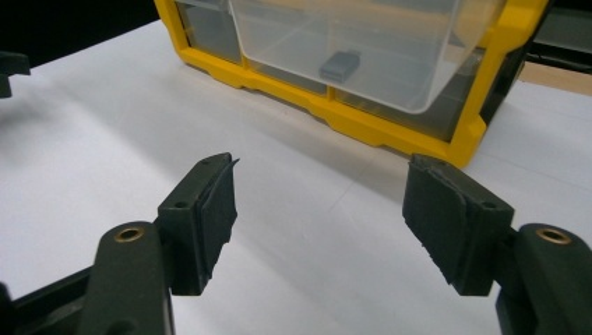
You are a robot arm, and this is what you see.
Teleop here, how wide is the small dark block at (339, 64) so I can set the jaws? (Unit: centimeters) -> 1.8 cm, roughly.
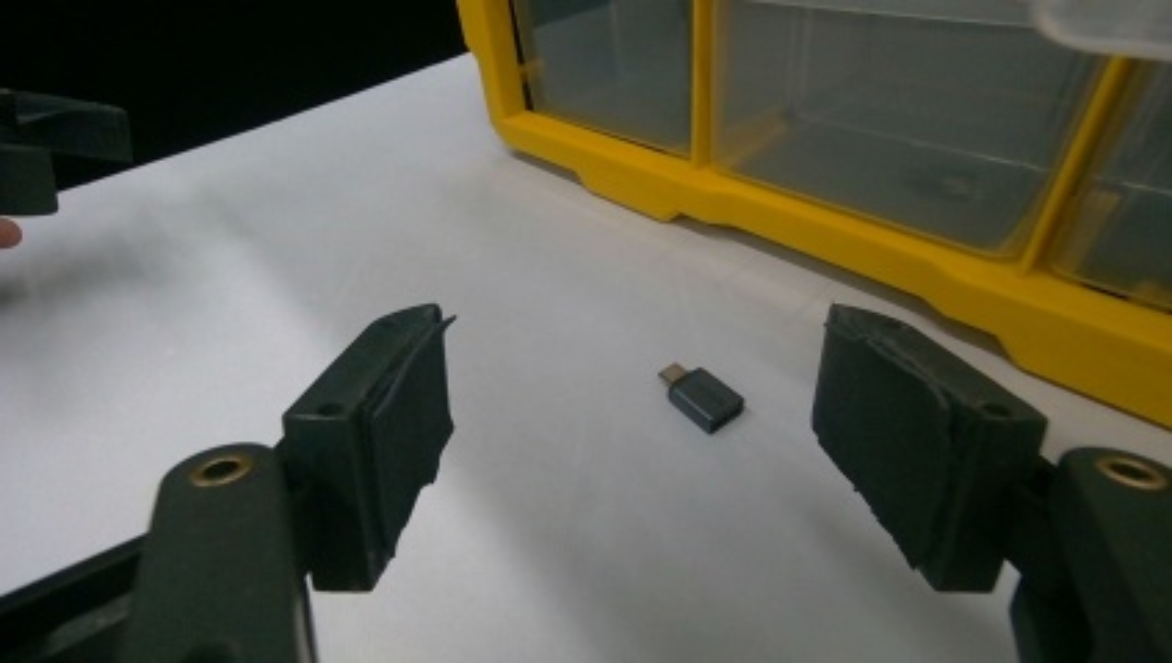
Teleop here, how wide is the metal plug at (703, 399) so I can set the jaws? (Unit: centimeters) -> 1.4 cm, roughly.
